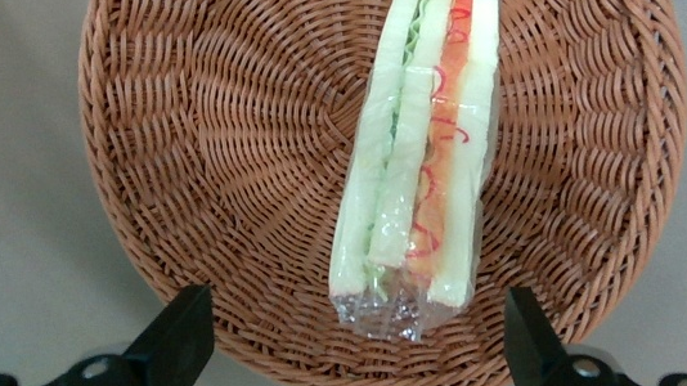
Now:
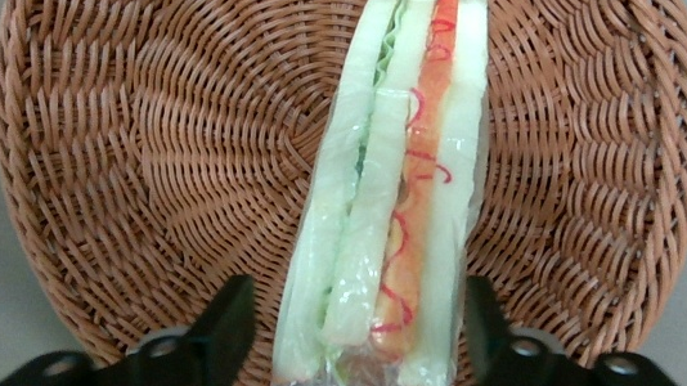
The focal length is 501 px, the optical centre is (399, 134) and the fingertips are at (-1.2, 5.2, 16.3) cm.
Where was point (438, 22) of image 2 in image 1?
[456, 10]
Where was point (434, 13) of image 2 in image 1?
[452, 3]
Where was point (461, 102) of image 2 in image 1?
[476, 76]
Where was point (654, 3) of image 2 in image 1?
out of view
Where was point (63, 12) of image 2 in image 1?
[136, 8]
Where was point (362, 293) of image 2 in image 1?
[399, 225]
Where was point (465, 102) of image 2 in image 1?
[479, 76]
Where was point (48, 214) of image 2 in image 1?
[125, 181]
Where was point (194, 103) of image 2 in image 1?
[245, 85]
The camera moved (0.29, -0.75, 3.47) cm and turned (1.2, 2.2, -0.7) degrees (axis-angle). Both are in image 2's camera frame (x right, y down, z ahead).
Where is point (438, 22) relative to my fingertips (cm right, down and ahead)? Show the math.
Same point in image 1: (456, 10)
Lens distortion: small
Without the rotation = (456, 10) rotated by (-1.2, -2.2, 0.7) degrees = (438, 22)
Disparity in x = 438 - 438 = 0 px, too small to triangulate
Estimated depth ≈ 18.0 cm
Right of the camera = (x - centre x) · depth / focal length = (438 - 399) · 18.0 / 501 = 1.4 cm
Down from the camera = (y - centre y) · depth / focal length = (22 - 134) · 18.0 / 501 = -4.0 cm
From the fingertips = (right, down, depth) - fingertips = (1.4, -4.0, 18.0) - (-1.2, 5.2, 16.3) = (2.6, -9.2, 1.7) cm
Between the fingers? no
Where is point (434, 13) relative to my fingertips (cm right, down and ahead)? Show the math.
Same point in image 1: (452, 3)
Lens distortion: small
Without the rotation = (452, 3) rotated by (-1.2, -2.2, 0.7) degrees = (434, 15)
Disparity in y = 15 - 13 = 2 px, too small to triangulate
Estimated depth ≈ 18.3 cm
Right of the camera = (x - centre x) · depth / focal length = (434 - 399) · 18.3 / 501 = 1.3 cm
Down from the camera = (y - centre y) · depth / focal length = (13 - 134) · 18.3 / 501 = -4.4 cm
From the fingertips = (right, down, depth) - fingertips = (1.3, -4.4, 18.3) - (-1.2, 5.2, 16.3) = (2.5, -9.6, 2.0) cm
Between the fingers? no
